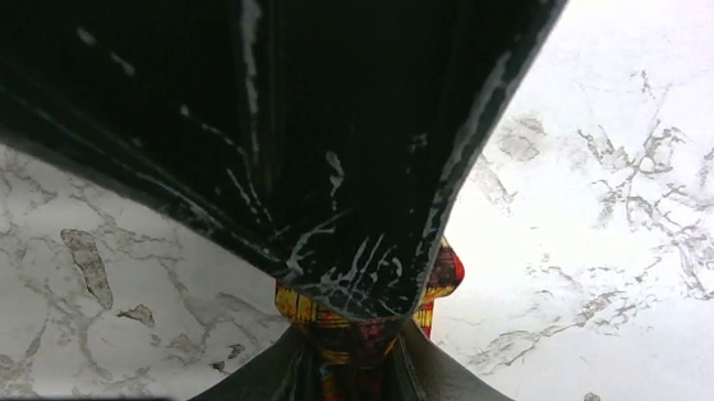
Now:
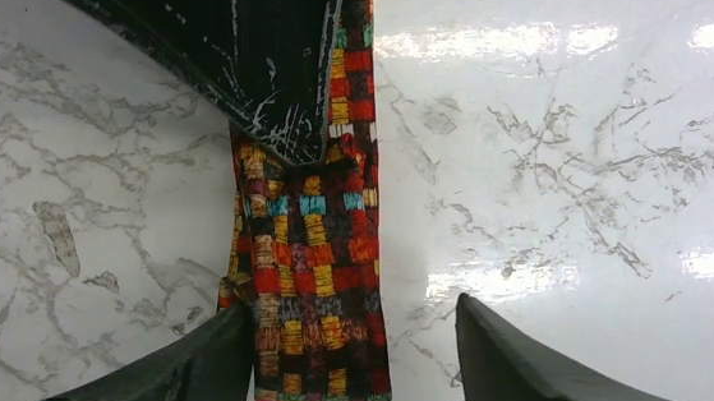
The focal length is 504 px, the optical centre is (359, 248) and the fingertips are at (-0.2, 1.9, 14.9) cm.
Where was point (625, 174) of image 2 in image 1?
out of view
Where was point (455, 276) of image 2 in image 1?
[524, 321]
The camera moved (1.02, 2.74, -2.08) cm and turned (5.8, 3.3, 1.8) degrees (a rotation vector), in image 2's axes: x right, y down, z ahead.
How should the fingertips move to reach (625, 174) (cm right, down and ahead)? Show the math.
Match in image 1: out of view, so can't triangulate
Depth by eye ≈ 18.0 cm
Right of the camera = (x - centre x) · depth / focal length = (625 - 359) · 18.0 / 504 = 9.5 cm
Down from the camera = (y - centre y) · depth / focal length = (174 - 248) · 18.0 / 504 = -2.6 cm
Offset = (right, down, depth) - fingertips = (9.5, -2.6, 18.0) - (-0.2, 1.9, 14.9) = (9.7, -4.5, 3.1) cm
Is that point where the fingertips would close? no
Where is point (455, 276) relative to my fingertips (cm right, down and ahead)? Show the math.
Match in image 1: (524, 321)
Lens distortion: small
With the camera's turn undone = (524, 321) rotated by (-5.8, -3.3, -1.8) degrees = (498, 367)
Disparity in y = 367 - 276 = 91 px
Pixels from centre = 367 - 248 = 119 px
Depth = (focal length · move down - pixels from centre · move ahead) / disparity = (504 · 2.74 - 119 · (-2.08)) / 91 = (1380.96 - (-247.52)) / 91 = 1628.48 / 91 = 17.9 cm
Right of the camera = (x - centre x) · depth / focal length = (455 - 359) · 17.9 / 504 = 3.4 cm
Down from the camera = (y - centre y) · depth / focal length = (276 - 248) · 17.9 / 504 = 1.0 cm
Offset = (right, down, depth) - fingertips = (3.4, 1.0, 17.9) - (-0.2, 1.9, 14.9) = (3.6, -0.9, 3.0) cm
Is that point where the fingertips would close? no
